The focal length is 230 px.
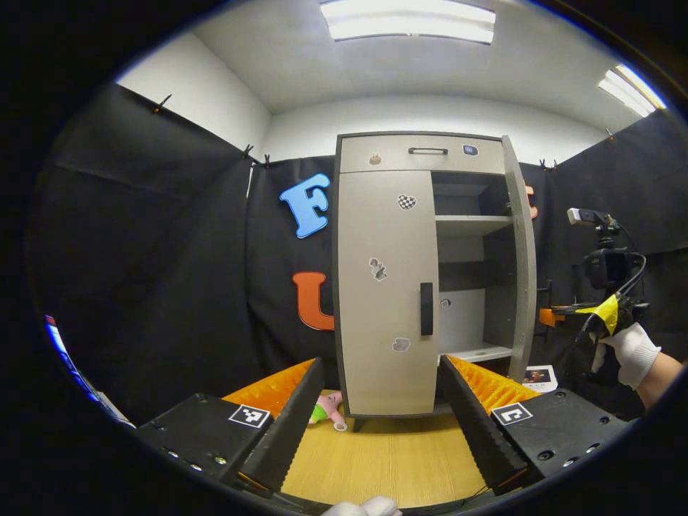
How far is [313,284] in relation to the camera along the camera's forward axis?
1.026 meters

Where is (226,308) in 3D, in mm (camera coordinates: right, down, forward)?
(-538, 247, 913)

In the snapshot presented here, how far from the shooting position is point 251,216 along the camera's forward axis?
1.095 m

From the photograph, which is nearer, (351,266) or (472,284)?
(351,266)

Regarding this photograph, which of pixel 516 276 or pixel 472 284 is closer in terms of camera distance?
pixel 516 276

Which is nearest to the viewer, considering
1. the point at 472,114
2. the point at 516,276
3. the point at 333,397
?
the point at 516,276

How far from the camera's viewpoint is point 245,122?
1.367m

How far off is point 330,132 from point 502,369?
191.4 cm

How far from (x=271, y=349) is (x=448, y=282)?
2.969 feet

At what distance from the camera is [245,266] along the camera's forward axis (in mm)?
1082

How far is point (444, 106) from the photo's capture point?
1.334 m

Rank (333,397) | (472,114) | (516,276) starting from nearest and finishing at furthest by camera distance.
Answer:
(516,276) → (333,397) → (472,114)

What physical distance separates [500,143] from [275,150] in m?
1.616

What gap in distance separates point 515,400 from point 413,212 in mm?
532

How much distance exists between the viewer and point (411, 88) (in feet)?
4.490

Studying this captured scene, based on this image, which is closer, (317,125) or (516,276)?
(516,276)

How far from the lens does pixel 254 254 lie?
1.080 meters

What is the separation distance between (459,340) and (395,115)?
1.783m

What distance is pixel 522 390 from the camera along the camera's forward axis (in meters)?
0.070

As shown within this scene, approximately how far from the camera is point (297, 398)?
3.86 inches

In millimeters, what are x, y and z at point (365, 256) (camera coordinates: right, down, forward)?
(53, -5, 553)

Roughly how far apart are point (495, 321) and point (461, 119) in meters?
1.658

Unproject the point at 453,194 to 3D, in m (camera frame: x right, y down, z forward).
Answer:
(0.381, -0.262, 0.720)
